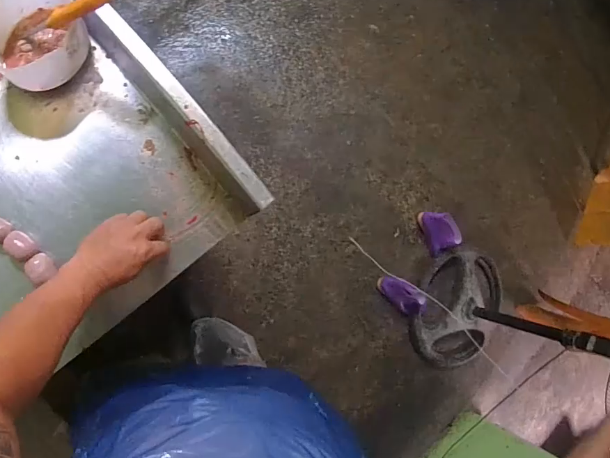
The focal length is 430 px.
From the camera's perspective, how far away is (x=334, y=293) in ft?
5.00

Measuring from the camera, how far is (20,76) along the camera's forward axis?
48.3cm

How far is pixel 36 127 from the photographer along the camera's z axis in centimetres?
54.8

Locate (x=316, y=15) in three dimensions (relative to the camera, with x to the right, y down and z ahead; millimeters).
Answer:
(84, -840, 1568)

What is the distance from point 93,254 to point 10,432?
253 millimetres

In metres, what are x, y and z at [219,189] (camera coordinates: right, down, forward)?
(-0.125, -0.058, 0.621)

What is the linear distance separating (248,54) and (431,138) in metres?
0.80

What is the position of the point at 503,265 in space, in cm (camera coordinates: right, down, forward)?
(86.8, 15.9, 169.9)

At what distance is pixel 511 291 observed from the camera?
1681 mm

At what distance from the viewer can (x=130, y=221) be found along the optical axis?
0.52m

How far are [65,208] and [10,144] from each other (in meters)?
0.14

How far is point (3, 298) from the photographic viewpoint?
1.725 ft

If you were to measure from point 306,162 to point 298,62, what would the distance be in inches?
15.35

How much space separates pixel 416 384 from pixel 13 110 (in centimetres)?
164.9

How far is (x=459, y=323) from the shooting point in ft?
5.19

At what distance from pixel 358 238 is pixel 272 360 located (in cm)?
53.1

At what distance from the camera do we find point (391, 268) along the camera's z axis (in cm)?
158.2

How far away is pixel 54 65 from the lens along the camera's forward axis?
47.2 cm
